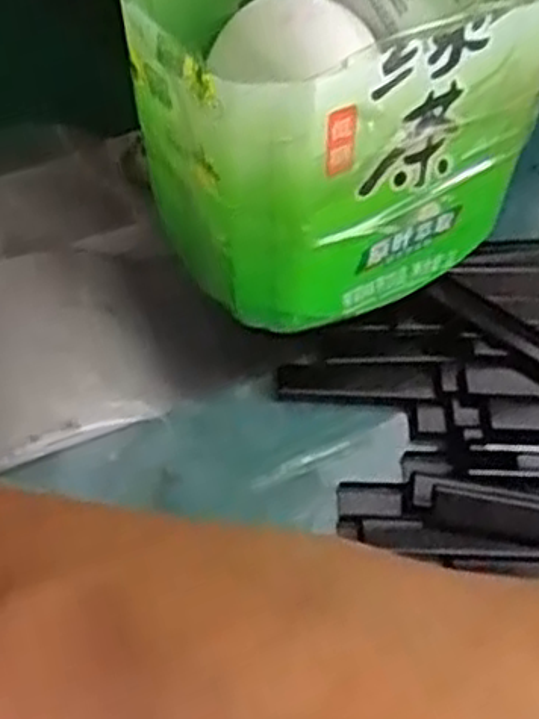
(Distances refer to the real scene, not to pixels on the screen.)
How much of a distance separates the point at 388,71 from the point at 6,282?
16.4 cm

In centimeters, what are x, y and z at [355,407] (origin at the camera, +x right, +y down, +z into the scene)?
(2.7, 1.5, 32.2)

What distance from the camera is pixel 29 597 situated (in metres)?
0.159

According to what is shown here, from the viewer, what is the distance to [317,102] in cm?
22.1

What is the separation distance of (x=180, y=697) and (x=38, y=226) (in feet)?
0.771

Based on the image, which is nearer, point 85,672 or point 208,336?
point 85,672

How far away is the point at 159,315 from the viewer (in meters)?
0.338

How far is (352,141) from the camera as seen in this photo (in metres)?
0.236

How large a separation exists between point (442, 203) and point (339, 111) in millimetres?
56

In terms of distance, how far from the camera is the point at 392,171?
0.825 ft

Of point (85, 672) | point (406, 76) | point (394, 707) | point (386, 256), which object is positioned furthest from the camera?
point (386, 256)

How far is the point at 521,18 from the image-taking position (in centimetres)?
23.4

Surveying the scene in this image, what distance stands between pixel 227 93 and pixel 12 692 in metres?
0.131

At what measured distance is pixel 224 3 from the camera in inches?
10.92

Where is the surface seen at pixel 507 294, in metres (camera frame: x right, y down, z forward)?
(0.079, -0.022, 0.334)

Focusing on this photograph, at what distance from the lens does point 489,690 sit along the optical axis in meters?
0.124

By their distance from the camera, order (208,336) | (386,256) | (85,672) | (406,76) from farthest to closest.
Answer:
(208,336), (386,256), (406,76), (85,672)

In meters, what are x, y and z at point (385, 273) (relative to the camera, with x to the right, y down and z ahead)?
(0.033, -0.025, 0.283)

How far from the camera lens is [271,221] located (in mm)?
248

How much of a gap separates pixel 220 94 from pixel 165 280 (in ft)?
0.436

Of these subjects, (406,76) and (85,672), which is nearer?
(85,672)

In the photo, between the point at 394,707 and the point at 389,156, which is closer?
the point at 394,707

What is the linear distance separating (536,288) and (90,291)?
15.2cm
